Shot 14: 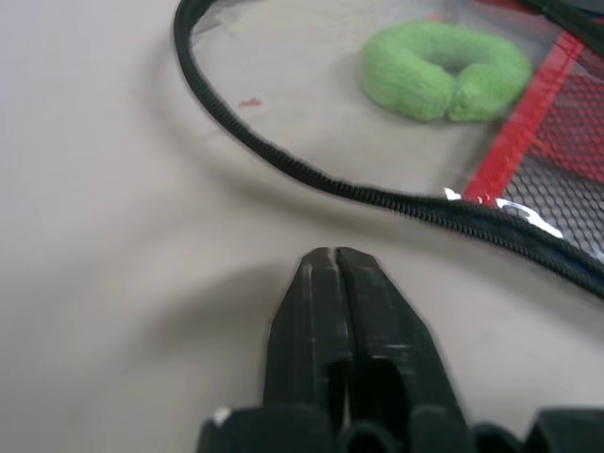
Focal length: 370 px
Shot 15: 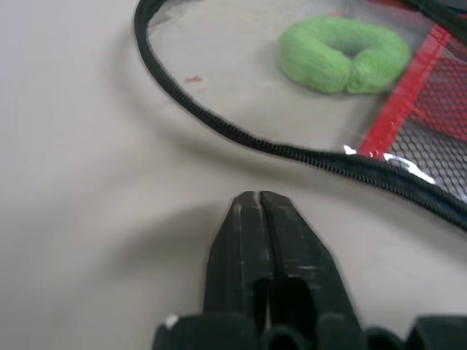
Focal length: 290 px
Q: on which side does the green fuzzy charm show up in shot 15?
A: right
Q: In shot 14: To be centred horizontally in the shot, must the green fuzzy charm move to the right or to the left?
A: left
